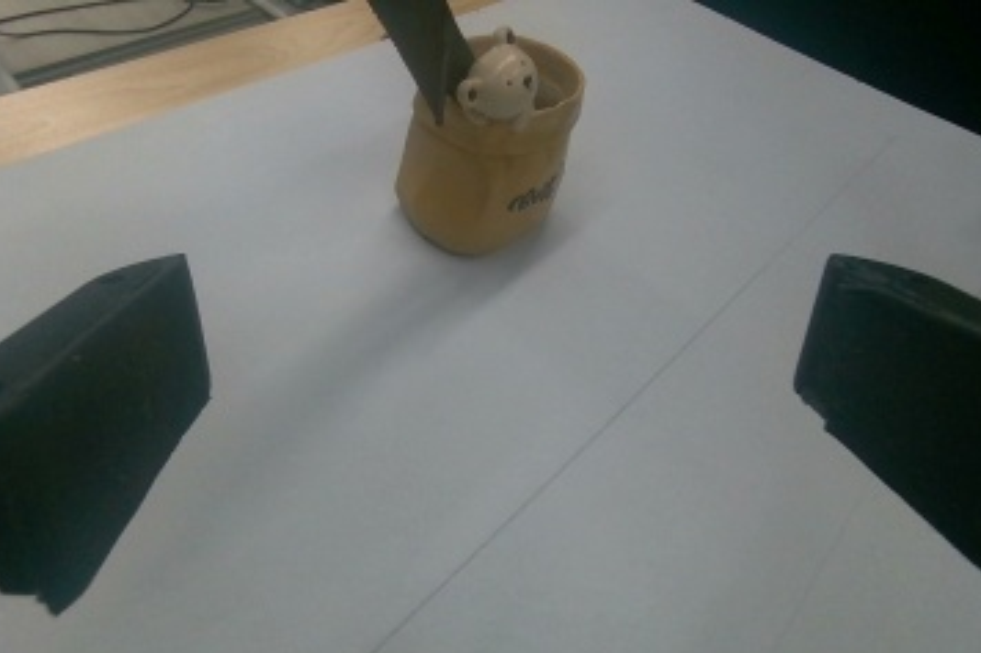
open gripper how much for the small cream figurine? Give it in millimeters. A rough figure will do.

27 mm

